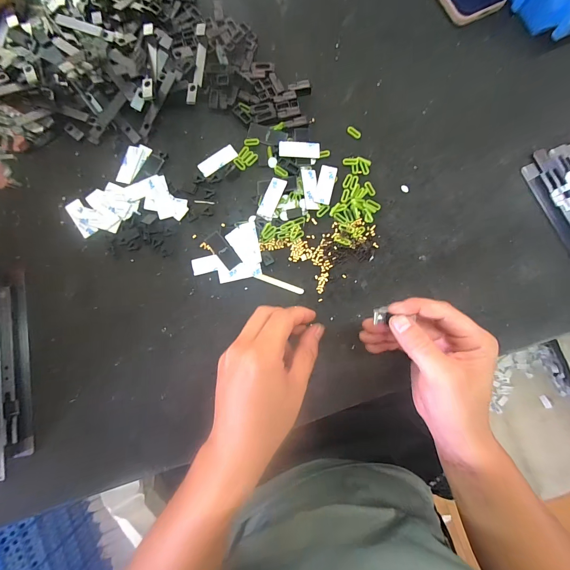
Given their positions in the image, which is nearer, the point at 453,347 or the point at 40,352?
the point at 453,347

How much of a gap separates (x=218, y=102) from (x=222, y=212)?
0.474ft

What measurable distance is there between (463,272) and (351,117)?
9.51 inches

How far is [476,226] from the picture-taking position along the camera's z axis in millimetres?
336

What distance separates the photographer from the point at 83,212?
1.129ft

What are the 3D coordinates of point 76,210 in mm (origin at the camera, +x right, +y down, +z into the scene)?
(-261, -93, 345)

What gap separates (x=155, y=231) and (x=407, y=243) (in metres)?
0.307

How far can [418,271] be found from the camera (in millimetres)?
332

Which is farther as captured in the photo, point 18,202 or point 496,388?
point 496,388

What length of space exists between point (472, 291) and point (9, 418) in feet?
1.771

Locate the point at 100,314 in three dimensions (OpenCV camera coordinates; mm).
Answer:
(-220, 35, 328)

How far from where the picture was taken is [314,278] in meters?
0.331

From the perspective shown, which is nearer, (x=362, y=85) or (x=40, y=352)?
(x=40, y=352)

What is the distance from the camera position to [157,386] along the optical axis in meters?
0.315

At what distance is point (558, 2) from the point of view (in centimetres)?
32.7

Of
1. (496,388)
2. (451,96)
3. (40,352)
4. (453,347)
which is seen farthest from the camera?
(496,388)

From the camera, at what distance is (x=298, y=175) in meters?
0.344

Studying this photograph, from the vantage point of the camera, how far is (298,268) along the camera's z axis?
334 mm

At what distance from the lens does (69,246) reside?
0.338m

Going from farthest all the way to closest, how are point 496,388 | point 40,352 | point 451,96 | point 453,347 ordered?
point 496,388
point 451,96
point 40,352
point 453,347

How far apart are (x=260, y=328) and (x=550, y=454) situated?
130.9 centimetres

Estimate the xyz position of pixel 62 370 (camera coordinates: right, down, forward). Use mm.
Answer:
(-258, 99, 319)

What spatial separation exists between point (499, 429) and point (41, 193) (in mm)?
1377
